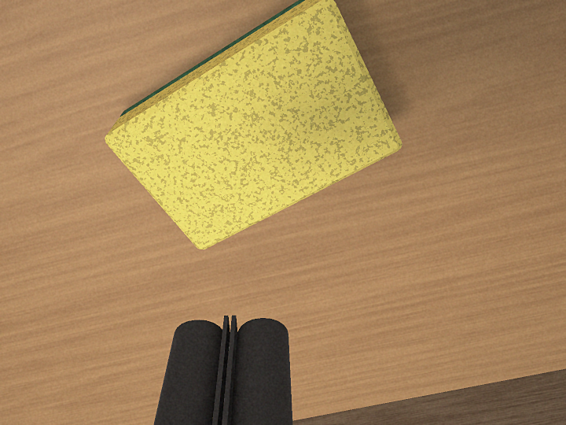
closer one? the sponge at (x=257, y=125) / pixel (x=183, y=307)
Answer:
the sponge at (x=257, y=125)
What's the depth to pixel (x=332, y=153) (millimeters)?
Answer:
Somewhere near 161 mm.
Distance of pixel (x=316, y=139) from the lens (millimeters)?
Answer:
Somewhere near 158 mm.
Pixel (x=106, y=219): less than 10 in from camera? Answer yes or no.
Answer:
Yes.
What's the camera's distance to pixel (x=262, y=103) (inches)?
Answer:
5.9 in.
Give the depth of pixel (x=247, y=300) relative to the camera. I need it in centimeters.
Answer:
Approximately 23.1 cm.
